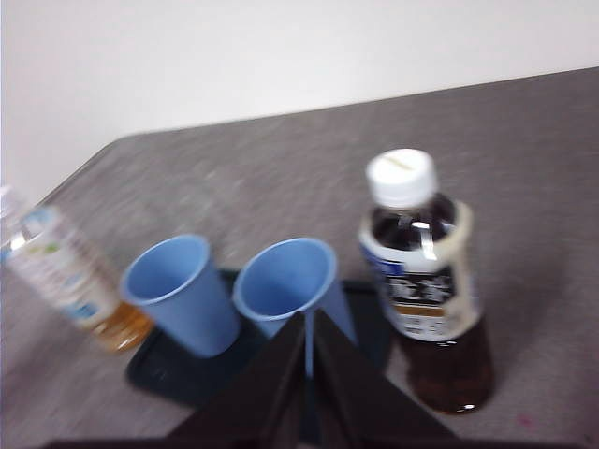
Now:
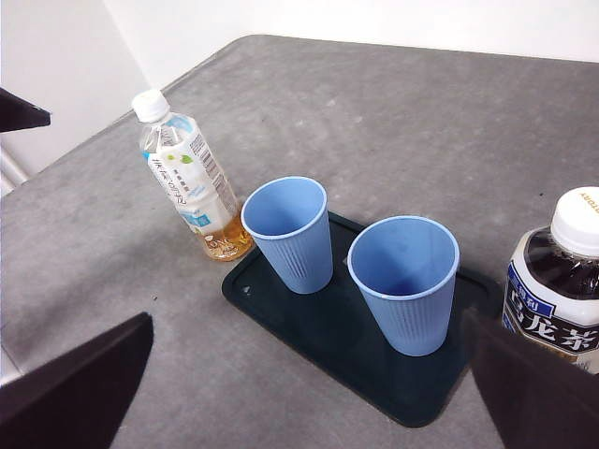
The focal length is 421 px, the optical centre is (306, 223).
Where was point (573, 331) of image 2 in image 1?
[427, 282]
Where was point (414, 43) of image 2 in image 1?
[274, 111]
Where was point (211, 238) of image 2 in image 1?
[103, 327]
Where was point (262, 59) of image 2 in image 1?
[138, 154]
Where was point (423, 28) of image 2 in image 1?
[278, 96]
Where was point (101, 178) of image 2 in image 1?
out of view
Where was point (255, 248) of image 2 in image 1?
[155, 326]
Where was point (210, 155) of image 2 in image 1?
[79, 241]
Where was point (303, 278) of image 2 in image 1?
[207, 336]
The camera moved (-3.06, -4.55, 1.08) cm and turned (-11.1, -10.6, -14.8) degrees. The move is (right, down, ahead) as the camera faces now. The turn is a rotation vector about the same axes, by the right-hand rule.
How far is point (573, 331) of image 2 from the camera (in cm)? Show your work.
In image 1: (427, 282)
Lens distortion: small
Without the rotation = (427, 282) rotated by (11.1, 10.6, 14.8) degrees = (504, 243)
Parallax in y = 243 - 331 = -88 px
Pixels from centre = 243 - 223 = 20 px
Depth = (focal length · move down - pixels from centre · move ahead) / parallax = (421 · (-4.55) - 20 · 1.08) / (-88) = (-1915.55 - 21.6) / (-88) = -1937.15 / (-88) = 22.0 cm
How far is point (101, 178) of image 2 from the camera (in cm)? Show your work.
In image 1: out of view, so can't triangulate
Estimated depth ≈ 75.2 cm
